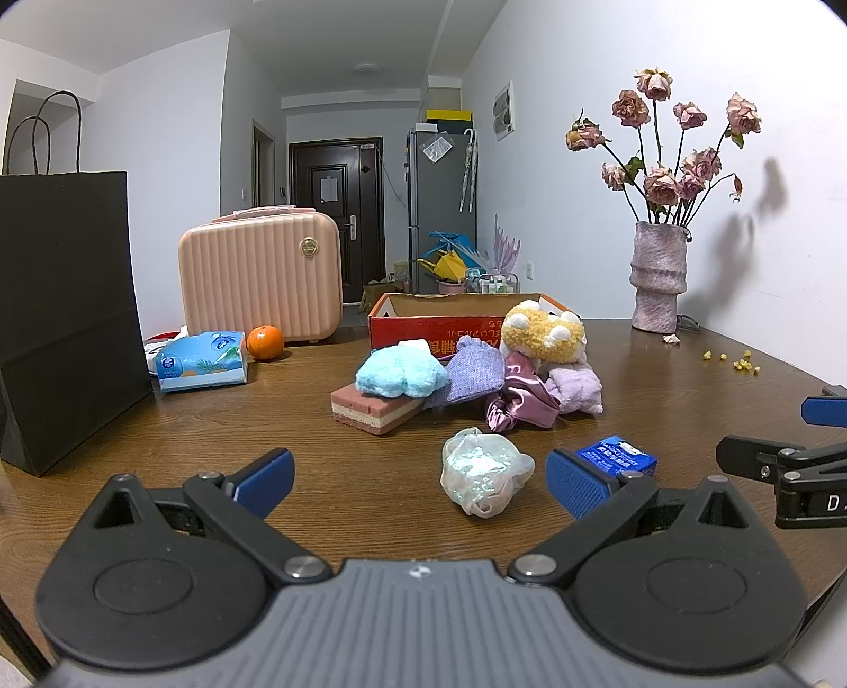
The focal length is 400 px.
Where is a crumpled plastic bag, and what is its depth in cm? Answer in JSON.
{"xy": [485, 471], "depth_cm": 25.5}
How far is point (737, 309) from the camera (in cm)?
70.4
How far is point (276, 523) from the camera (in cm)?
26.4
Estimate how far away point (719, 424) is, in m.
0.37
